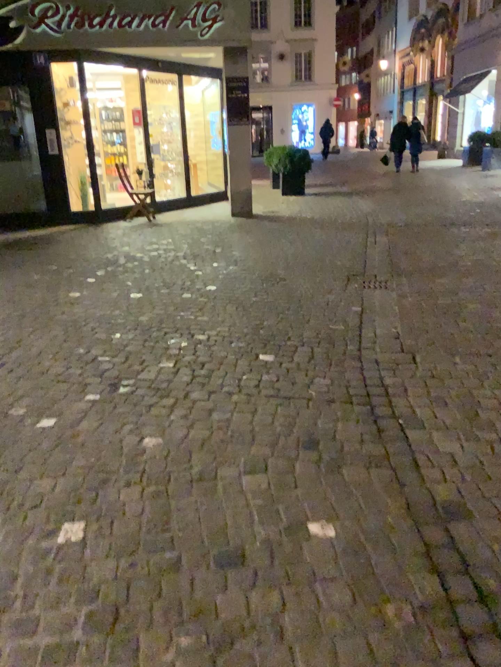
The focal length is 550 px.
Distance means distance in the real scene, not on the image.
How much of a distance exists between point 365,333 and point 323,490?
1.83 metres

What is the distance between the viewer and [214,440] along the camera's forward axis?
8.16 ft

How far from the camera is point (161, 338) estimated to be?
12.3ft

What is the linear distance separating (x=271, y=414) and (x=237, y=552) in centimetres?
97

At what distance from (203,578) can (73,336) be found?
2433 mm

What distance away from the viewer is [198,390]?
298 cm

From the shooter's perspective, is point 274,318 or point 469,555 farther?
point 274,318

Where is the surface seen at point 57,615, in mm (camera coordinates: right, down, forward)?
(-545, 821, 1566)

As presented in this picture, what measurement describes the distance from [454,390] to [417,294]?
69.1 inches

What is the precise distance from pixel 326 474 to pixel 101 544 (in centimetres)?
91

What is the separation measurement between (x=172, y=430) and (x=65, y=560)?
874 mm

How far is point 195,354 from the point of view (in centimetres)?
347

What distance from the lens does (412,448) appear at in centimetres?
243

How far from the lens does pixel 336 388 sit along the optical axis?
3018mm

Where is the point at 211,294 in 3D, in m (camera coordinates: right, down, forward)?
(-0.33, -0.27, 4.74)

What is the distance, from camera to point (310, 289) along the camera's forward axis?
4.86m

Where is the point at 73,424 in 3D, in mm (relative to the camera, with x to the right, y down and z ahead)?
(-835, 467, 2613)

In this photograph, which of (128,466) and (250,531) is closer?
(250,531)

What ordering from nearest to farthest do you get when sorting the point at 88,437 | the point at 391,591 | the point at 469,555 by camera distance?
the point at 391,591 → the point at 469,555 → the point at 88,437

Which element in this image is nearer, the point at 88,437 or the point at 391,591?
the point at 391,591

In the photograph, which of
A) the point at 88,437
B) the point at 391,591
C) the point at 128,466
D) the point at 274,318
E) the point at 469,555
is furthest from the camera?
the point at 274,318

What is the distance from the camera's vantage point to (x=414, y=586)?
66.2 inches

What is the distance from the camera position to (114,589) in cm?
167
